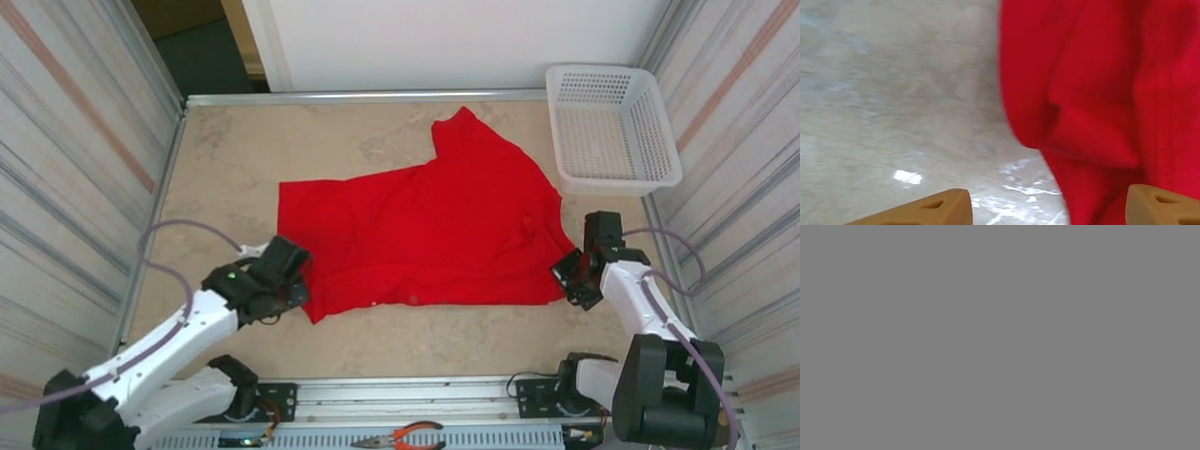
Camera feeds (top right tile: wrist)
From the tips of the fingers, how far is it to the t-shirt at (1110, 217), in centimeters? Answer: It measures 6.9 cm.
